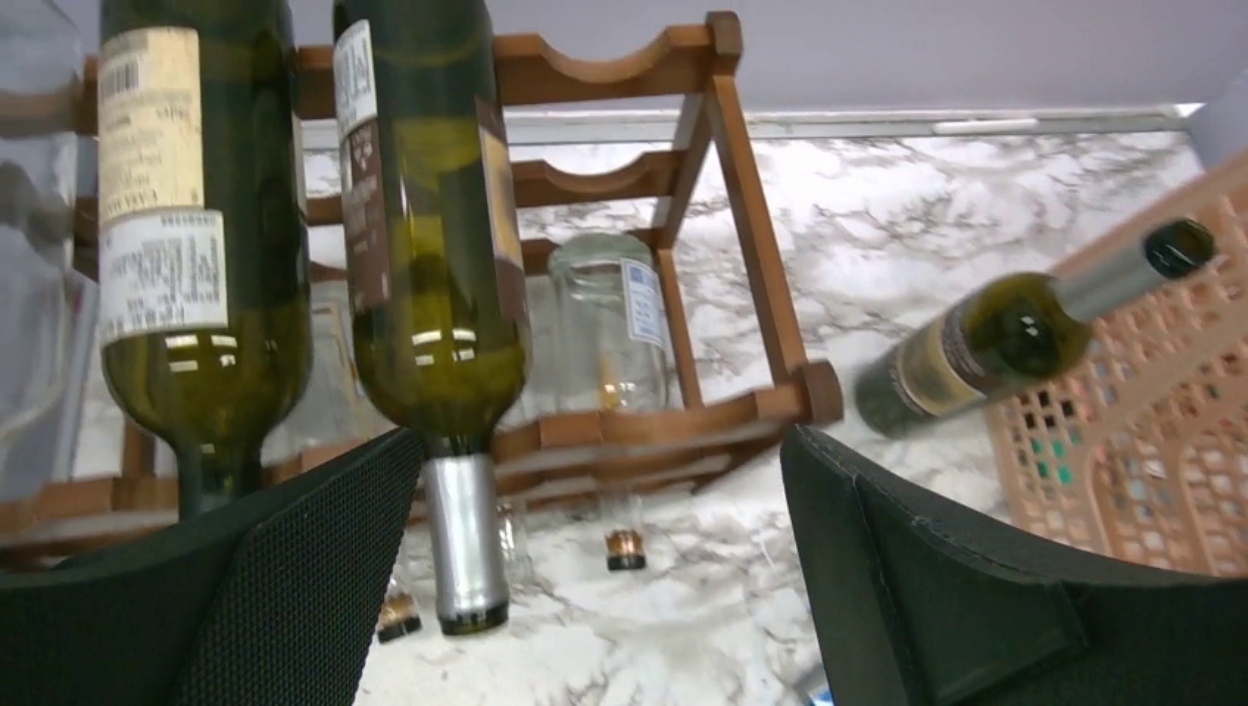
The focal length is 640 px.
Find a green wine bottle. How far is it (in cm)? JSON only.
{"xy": [434, 265], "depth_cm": 25.0}
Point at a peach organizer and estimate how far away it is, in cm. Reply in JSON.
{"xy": [1125, 412], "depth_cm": 43.8}
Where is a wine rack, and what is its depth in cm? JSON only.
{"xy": [664, 449], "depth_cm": 30.3}
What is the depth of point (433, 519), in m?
0.255
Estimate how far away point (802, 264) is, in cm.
60.8
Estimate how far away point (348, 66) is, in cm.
27.4
